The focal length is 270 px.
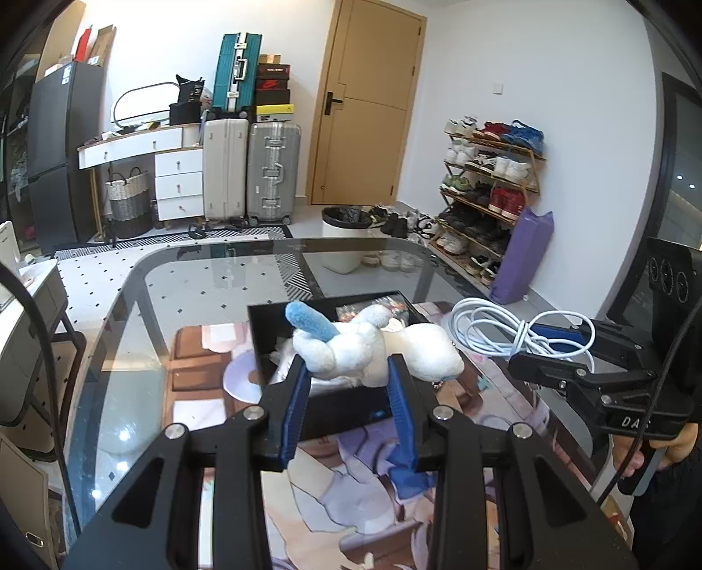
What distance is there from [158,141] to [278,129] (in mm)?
820

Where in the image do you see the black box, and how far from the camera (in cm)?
[351,413], 21.3 cm

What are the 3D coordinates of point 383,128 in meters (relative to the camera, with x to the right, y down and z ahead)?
(0.304, -1.484, 2.243)

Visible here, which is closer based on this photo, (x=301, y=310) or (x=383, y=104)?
(x=301, y=310)

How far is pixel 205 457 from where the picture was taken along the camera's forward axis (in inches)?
2.35

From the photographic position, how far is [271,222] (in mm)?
1876

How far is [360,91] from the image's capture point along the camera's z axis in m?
1.950

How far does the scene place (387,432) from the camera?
0.235m

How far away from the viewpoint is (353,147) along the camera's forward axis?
2251mm

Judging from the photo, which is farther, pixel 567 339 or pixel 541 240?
pixel 541 240

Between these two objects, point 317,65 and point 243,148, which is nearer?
point 243,148

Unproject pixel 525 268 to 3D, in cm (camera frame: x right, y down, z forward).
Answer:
(99.0, -10.1, 130.3)

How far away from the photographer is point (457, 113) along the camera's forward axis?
1.752 metres

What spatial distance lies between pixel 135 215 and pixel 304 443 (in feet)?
6.564

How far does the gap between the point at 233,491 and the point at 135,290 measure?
46.8 cm

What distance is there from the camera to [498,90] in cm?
133.5

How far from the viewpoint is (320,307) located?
0.296 meters

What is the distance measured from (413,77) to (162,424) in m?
2.926
